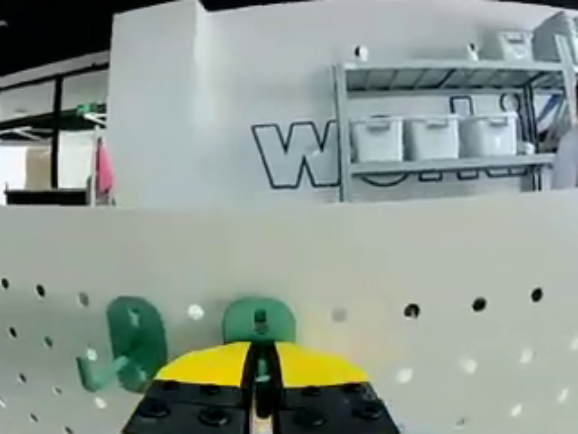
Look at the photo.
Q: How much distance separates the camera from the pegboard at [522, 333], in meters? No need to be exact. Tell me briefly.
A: The pegboard at [522, 333] appears at a camera distance of 0.12 m.
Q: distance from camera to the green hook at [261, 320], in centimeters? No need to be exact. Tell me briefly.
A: The green hook at [261, 320] is at a depth of 13 cm.
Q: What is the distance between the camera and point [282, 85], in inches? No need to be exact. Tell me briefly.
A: Relative to the camera, point [282, 85] sits at a depth of 104 in.
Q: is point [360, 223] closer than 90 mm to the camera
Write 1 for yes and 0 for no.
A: 0
